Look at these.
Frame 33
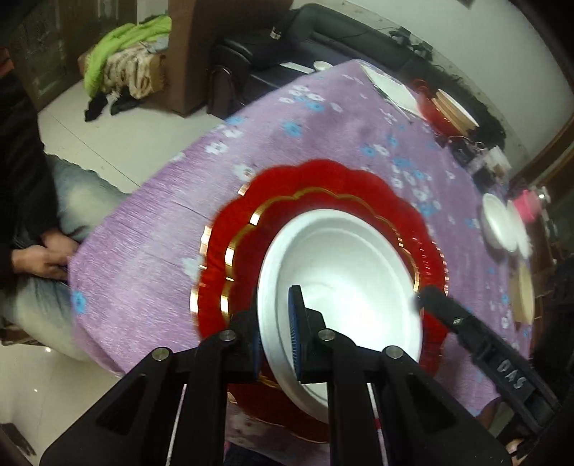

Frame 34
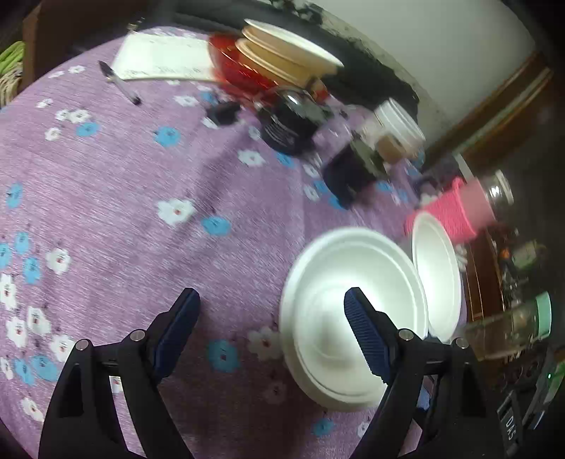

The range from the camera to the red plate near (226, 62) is 19 cm.
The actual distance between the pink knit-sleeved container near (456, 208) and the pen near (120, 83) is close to 44 cm.
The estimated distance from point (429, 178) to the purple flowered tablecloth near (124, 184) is 52 cm.
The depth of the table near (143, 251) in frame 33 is 14 cm.
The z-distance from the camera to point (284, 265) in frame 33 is 11 cm.
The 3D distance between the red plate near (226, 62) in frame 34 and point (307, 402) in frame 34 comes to 34 cm.
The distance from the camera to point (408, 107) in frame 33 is 40 cm.
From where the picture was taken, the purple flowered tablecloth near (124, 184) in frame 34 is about 13 cm away.
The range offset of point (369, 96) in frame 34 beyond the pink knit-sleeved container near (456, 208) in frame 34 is 77 cm.
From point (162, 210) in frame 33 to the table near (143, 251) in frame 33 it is 4 cm.
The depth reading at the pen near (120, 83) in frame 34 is 16 cm.
